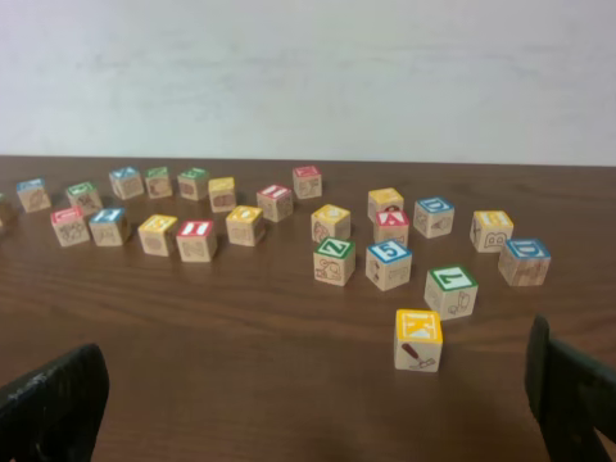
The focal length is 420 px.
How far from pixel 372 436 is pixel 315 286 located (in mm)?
146

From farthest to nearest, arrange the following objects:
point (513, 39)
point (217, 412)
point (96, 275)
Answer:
point (513, 39)
point (96, 275)
point (217, 412)

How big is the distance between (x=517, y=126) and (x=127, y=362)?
55.4cm

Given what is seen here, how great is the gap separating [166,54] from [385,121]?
0.321 meters

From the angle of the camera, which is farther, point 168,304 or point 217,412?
point 168,304

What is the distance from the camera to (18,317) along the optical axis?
35.9 cm

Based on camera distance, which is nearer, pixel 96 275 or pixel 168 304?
pixel 168 304

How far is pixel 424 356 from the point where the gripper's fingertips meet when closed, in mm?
211

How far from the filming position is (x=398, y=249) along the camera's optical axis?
0.366 meters

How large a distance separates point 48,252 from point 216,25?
352 millimetres

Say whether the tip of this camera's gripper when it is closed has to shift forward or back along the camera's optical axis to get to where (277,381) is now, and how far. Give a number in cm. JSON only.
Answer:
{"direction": "forward", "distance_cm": 19.4}

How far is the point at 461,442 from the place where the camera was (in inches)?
9.66

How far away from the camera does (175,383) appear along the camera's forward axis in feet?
0.962

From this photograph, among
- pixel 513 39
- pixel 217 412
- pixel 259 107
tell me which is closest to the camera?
pixel 217 412

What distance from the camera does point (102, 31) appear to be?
22.66 inches

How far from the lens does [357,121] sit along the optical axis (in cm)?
59.1

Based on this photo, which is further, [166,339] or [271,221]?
[271,221]

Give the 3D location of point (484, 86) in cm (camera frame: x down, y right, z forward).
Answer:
(-19.2, 23.5, 54.8)

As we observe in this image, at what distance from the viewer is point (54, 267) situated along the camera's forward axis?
0.418 metres

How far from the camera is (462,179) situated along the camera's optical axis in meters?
0.557

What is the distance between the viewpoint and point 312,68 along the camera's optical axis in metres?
0.563

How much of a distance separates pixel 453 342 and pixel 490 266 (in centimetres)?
11.2

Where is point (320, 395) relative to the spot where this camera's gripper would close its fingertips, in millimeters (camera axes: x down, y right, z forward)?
(75, 8, 182)

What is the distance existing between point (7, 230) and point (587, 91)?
29.36 inches

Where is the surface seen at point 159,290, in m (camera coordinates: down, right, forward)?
(0.054, -0.135, 0.379)

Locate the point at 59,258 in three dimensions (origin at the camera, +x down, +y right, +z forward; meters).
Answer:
(0.029, -0.259, 0.433)

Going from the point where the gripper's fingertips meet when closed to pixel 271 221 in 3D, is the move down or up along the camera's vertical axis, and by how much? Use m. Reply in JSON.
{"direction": "up", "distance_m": 0.045}
